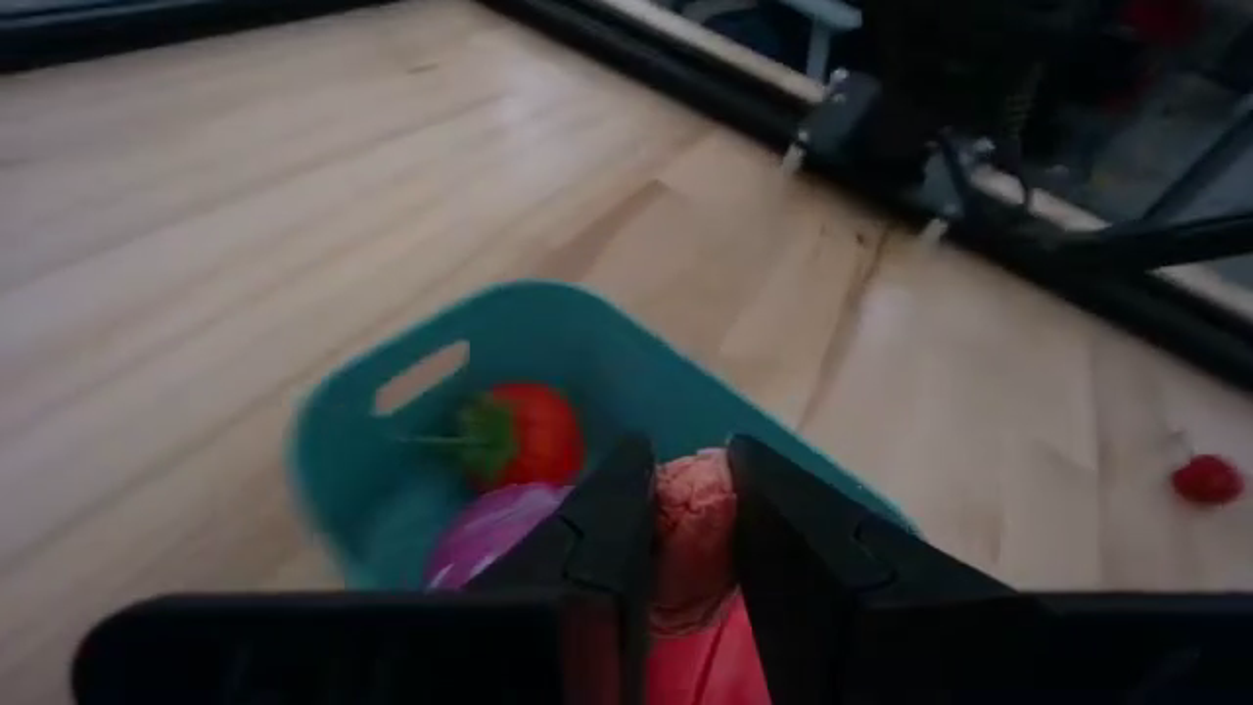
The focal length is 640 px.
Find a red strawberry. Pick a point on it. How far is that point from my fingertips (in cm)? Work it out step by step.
Where the fingertips would meet: pixel (689, 469), depth ≈ 11.0 cm
Red strawberry: pixel (1206, 480), depth ≈ 30.9 cm
Ahead = object depth - fingertip depth = 30.9 - 11.0 = 19.9 cm
Right of the fingertips ≈ 27.4 cm
Down from the fingertips ≈ 4.1 cm
Straight-line distance = sqrt(ahead^2 + right^2 + down^2) = sqrt(19.9^2 + 27.4^2 + 4.1^2) = 34.1 cm
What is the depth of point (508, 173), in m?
0.352
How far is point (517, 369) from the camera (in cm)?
20.3
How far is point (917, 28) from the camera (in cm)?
38.0
